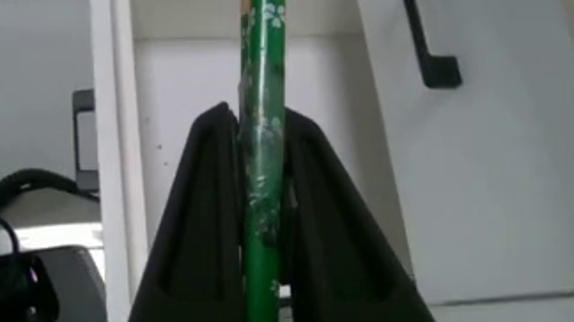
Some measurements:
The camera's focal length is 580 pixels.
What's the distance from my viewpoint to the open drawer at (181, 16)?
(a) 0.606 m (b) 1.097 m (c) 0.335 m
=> (a)
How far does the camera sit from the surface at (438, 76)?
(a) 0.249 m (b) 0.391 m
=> (b)
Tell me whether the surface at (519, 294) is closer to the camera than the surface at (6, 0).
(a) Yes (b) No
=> (a)
